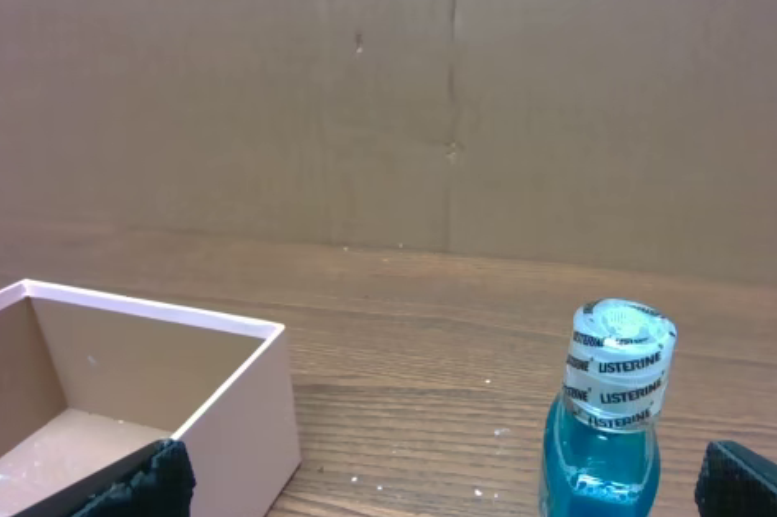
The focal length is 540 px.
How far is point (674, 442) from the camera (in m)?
0.360
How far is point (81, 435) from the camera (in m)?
0.351
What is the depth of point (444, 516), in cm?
30.5
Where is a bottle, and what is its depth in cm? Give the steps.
Position in the image: (600, 460)
Edge pixels: (544, 432), (657, 445)
Apparent size = sqrt((657 - 544)^2 + (445 - 432)^2) = 114 px
Actual size: about 3.5 cm
Distance from the camera = focal length * actual size / apparent size = 540 * 3.5 / 114 = 16.6 cm
